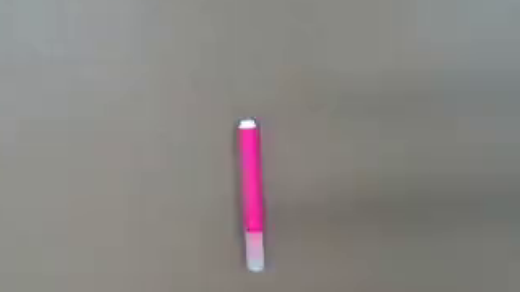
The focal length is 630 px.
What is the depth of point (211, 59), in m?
0.528
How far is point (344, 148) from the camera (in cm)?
54.3
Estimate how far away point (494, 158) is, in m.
0.544
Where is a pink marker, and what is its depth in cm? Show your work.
Position in the image: (250, 197)
Endpoints: (247, 119), (256, 271)
Apparent span = sqrt((256 - 247)^2 + (271 - 119)^2) = 152 px
True span: about 13.5 cm
Depth = focal length * true span / apparent span = 630 * 13.5 / 152 = 56.0 cm
